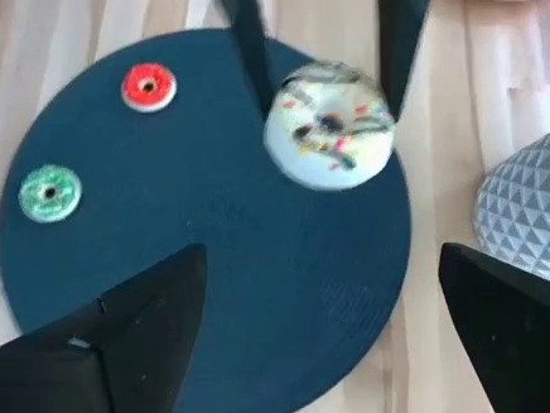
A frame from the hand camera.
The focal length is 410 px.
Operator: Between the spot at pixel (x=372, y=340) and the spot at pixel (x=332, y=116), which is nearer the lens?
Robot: The spot at pixel (x=332, y=116)
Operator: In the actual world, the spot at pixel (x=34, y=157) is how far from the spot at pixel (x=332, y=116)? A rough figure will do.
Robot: 14 inches
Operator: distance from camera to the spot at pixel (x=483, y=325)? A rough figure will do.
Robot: 3 inches
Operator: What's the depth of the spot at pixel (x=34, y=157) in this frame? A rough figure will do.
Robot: 16 inches
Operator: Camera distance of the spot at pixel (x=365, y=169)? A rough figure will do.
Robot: 5 inches
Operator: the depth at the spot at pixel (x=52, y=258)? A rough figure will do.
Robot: 15 inches
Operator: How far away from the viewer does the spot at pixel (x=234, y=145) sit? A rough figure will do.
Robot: 16 inches
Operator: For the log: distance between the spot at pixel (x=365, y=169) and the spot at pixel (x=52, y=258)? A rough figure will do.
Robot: 13 inches
